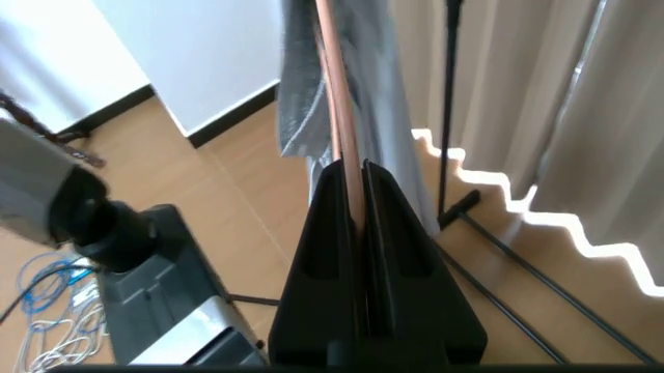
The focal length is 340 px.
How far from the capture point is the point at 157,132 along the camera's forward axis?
2.006m

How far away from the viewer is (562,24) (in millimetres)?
696

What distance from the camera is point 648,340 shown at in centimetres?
81.7

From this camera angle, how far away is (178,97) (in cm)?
167.2

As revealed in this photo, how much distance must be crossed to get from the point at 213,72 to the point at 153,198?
702mm

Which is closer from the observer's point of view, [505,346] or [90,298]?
[505,346]

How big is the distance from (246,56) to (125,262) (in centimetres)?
147.6

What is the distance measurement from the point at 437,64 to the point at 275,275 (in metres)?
0.894

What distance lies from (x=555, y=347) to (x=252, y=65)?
1.689 metres

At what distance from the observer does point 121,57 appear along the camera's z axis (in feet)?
6.800

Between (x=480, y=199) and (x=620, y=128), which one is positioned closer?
(x=620, y=128)

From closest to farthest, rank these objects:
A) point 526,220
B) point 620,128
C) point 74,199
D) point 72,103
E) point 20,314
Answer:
point 74,199, point 620,128, point 526,220, point 20,314, point 72,103

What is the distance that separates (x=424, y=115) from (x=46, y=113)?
2270 mm

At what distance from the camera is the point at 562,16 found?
27.07 inches

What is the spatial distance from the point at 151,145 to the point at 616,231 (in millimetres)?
2127

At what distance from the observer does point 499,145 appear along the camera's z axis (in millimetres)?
1069

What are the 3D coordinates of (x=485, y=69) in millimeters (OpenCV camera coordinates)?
(408, -308, 884)

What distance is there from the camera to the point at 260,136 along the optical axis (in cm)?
170.5

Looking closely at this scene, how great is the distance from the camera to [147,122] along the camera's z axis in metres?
2.097

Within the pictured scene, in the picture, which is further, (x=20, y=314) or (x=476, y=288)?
(x=20, y=314)

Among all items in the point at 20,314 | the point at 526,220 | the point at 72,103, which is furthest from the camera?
the point at 72,103

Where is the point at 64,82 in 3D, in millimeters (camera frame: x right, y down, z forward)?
(-1599, -633, 2014)

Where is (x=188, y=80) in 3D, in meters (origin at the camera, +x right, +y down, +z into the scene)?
(-0.691, -0.522, 1.643)
